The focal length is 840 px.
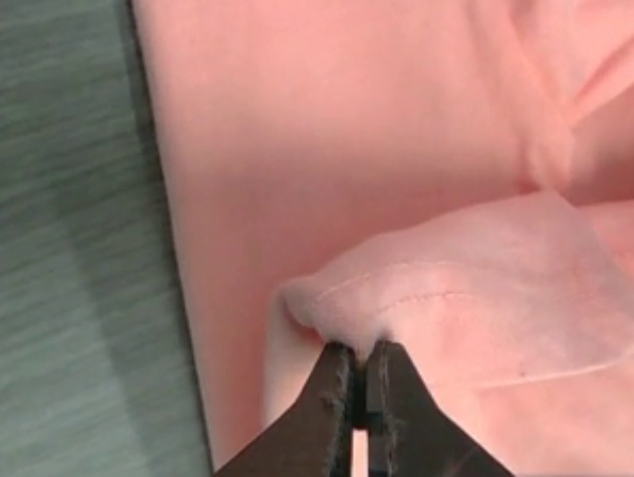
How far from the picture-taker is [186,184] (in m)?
0.196

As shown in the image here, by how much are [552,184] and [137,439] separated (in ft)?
0.425

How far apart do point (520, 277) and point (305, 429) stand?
0.109 metres

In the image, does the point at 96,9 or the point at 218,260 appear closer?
the point at 96,9

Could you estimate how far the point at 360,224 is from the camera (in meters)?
0.215

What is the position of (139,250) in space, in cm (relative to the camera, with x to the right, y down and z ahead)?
(-4.0, 0.3, 19.6)

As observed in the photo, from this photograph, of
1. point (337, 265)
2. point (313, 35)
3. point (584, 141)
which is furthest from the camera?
point (584, 141)

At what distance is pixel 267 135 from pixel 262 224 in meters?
0.022

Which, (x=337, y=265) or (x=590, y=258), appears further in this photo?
(x=590, y=258)

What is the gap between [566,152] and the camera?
230 mm

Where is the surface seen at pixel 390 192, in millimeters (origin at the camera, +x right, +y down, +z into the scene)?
(19, -12, 216)

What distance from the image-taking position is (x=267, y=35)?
195 mm

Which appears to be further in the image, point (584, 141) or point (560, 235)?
point (584, 141)

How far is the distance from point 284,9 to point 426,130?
48 mm

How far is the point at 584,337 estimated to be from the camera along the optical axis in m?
0.195

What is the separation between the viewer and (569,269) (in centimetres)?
19.8

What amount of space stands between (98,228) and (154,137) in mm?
24

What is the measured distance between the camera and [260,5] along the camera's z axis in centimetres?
19.2

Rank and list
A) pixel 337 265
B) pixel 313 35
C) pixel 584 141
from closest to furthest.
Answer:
pixel 337 265 < pixel 313 35 < pixel 584 141

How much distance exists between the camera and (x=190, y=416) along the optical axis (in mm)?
213

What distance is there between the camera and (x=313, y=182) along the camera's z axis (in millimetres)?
208

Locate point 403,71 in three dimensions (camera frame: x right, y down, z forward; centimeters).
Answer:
(2.2, -4.2, 21.0)

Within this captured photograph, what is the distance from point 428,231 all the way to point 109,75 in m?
0.078
